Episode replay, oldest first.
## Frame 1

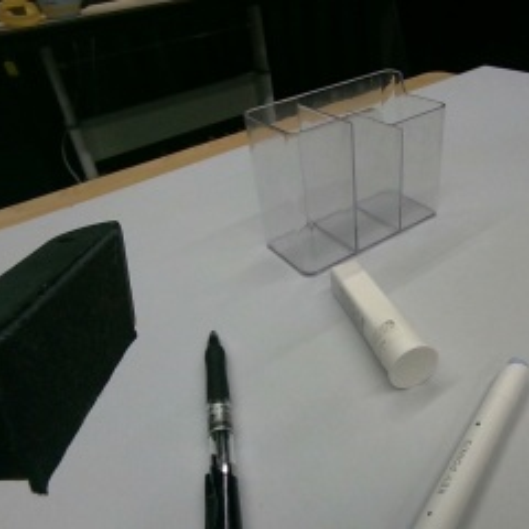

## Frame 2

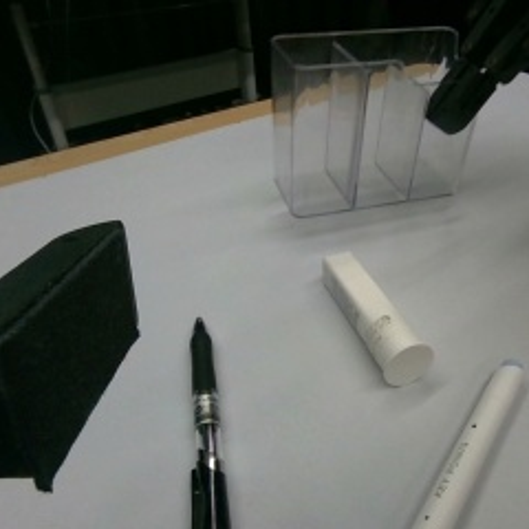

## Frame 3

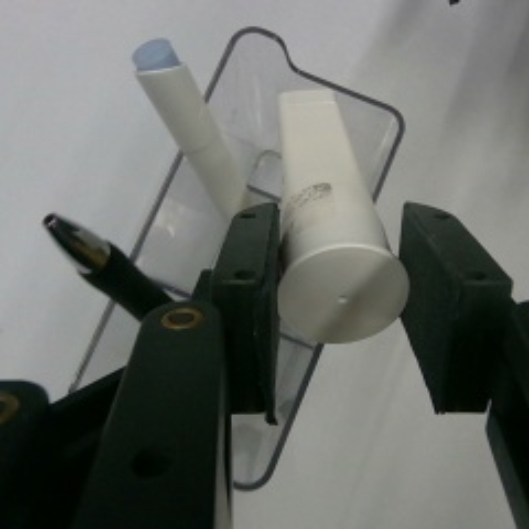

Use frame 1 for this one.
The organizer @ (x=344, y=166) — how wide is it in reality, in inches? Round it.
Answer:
5 inches
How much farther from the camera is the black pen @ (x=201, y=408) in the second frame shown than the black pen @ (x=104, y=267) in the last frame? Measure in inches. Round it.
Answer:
4 inches
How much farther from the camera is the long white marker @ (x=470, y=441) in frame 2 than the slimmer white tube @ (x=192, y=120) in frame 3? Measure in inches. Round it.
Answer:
3 inches
